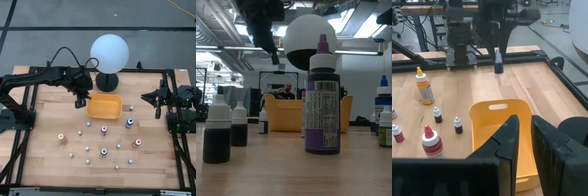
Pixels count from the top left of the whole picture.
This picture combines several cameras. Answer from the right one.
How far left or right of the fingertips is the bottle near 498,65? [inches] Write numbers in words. Left by one inch.
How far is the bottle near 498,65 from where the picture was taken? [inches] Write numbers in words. Fourteen inches.
